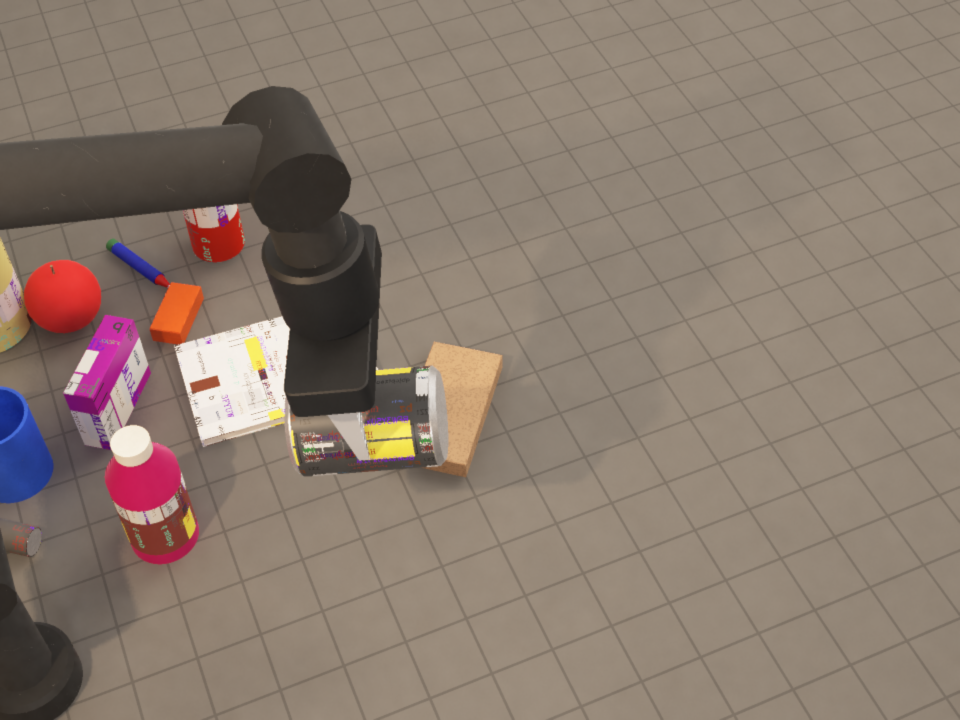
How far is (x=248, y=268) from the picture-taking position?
1.330 metres

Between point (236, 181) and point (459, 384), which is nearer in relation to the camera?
point (236, 181)

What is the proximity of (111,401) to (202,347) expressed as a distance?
0.115 meters

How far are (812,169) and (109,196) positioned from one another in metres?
0.899

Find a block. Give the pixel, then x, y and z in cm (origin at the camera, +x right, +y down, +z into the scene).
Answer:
(176, 313), at (-29.0, -4.5, 126.8)

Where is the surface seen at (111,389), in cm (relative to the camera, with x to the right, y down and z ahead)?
(-32.4, 2.6, 116.5)

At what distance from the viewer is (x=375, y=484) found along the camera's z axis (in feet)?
3.821

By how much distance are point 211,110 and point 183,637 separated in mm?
652

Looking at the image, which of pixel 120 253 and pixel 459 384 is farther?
pixel 120 253

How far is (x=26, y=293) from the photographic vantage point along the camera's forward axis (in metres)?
1.243

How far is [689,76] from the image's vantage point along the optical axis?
4.954 feet

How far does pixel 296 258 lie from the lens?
0.811 m

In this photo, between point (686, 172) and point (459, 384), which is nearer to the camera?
point (459, 384)

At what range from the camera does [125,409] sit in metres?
1.202

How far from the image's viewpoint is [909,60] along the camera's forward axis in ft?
4.997

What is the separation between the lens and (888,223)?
53.50 inches

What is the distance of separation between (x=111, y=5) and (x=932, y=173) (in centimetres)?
97.7

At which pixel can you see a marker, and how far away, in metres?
(137,263), 1.319 metres

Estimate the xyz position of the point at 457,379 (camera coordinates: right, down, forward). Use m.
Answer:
(-0.021, 0.018, 1.212)
